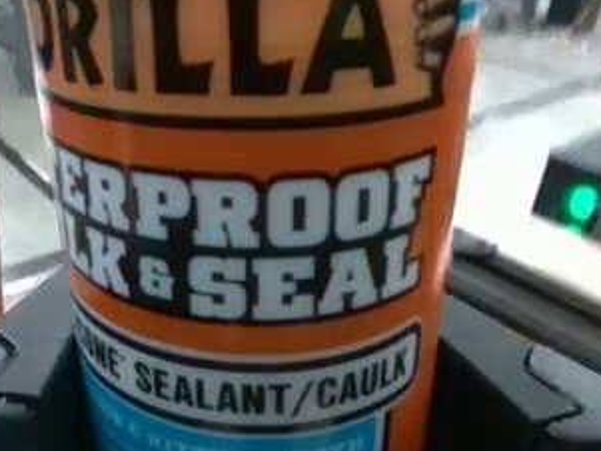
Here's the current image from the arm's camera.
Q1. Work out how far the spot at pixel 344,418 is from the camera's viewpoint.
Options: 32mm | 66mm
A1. 66mm

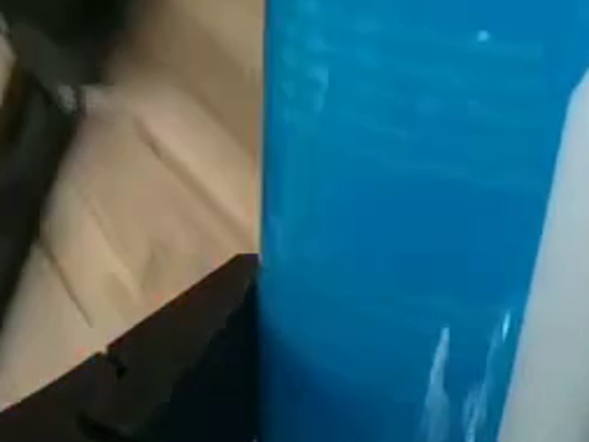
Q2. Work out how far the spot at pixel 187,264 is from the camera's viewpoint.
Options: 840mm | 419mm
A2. 419mm

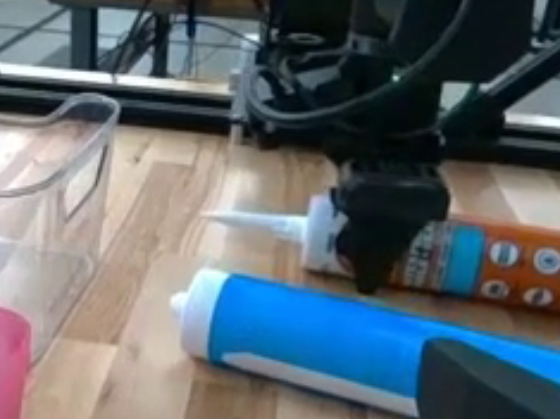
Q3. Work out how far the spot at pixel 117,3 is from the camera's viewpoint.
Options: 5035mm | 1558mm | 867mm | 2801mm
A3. 1558mm

